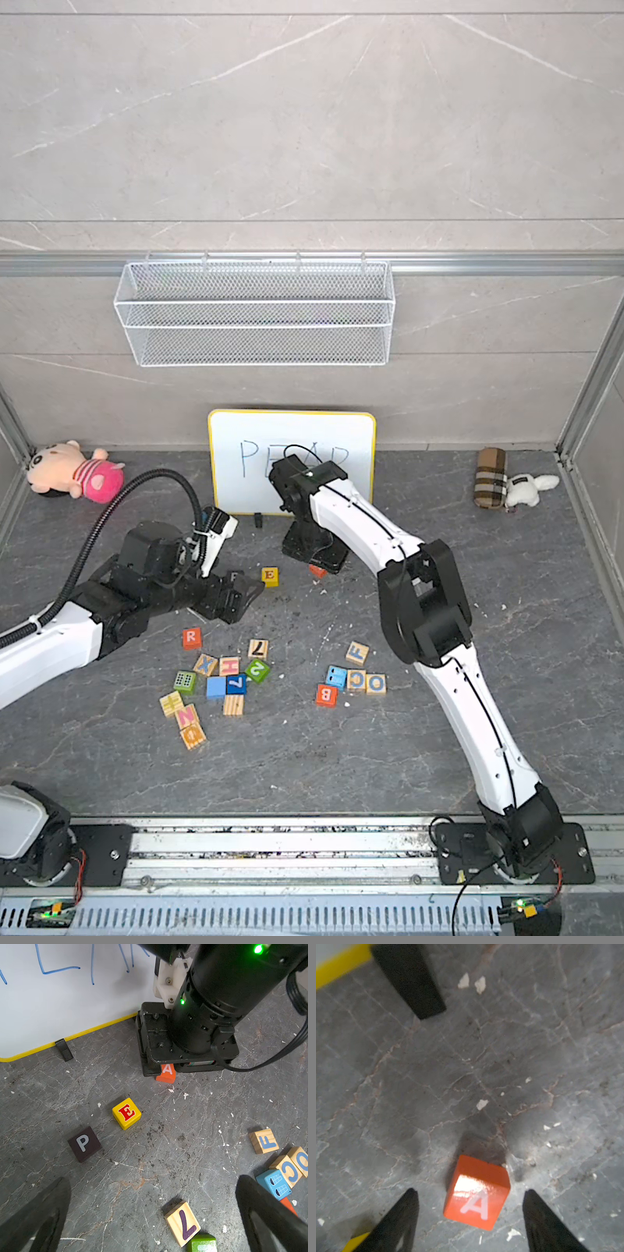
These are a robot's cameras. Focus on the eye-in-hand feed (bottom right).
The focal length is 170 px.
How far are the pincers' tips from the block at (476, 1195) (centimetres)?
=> 0.4 centimetres.
